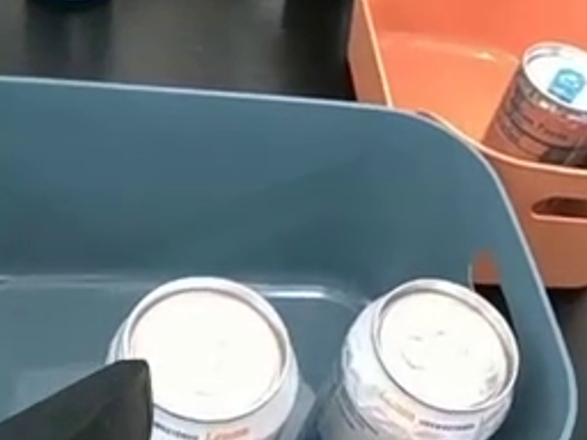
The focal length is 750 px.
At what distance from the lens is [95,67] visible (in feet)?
1.699

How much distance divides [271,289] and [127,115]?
0.129 meters

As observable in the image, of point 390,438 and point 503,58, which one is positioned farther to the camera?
point 503,58

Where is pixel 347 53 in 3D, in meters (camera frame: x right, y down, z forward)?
(0.042, -0.128, 0.582)

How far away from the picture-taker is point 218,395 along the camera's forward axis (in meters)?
0.237

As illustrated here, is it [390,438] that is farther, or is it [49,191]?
[49,191]

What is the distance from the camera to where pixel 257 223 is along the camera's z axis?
1.260 feet

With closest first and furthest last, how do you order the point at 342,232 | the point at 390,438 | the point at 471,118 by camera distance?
the point at 390,438 < the point at 342,232 < the point at 471,118

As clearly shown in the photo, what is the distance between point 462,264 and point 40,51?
0.333m

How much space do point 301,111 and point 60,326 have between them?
0.526 feet

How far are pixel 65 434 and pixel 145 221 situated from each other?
30.0cm

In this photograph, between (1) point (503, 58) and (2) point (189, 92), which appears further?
(1) point (503, 58)

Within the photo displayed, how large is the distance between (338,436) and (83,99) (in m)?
0.178

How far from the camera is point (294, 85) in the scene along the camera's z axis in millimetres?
545

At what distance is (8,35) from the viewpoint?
52.4 centimetres

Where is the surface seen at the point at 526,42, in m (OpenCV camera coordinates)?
(0.185, -0.140, 0.591)

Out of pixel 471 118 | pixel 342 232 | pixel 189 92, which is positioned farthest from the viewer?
pixel 471 118

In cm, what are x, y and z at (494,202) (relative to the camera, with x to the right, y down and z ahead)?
(8.9, -0.7, 32.8)

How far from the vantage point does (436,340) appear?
265 mm

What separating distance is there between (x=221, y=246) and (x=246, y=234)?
0.015m

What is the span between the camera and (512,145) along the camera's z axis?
15.26 inches

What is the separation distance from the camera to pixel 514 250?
1.021 feet

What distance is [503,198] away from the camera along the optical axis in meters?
0.323
